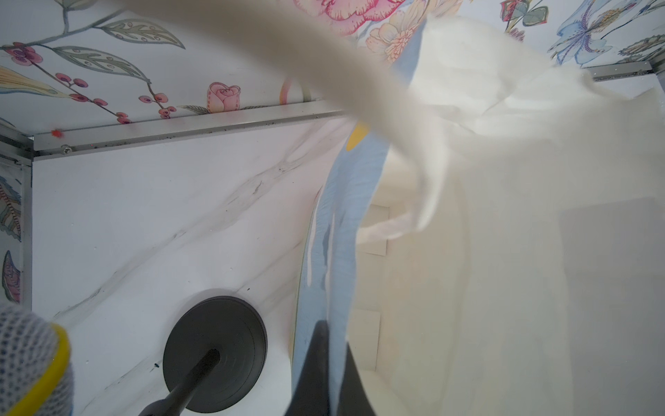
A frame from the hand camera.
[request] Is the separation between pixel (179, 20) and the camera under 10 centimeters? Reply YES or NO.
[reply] NO.
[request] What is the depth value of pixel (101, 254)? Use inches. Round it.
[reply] The camera is 11 inches from pixel (101, 254).
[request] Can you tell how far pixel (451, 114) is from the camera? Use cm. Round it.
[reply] 13 centimeters.
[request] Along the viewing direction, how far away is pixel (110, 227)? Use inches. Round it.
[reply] Close to 12 inches.
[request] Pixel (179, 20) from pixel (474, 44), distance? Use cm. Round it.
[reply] About 27 centimeters apart.
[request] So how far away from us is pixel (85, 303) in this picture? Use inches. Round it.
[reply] I'd estimate 11 inches.
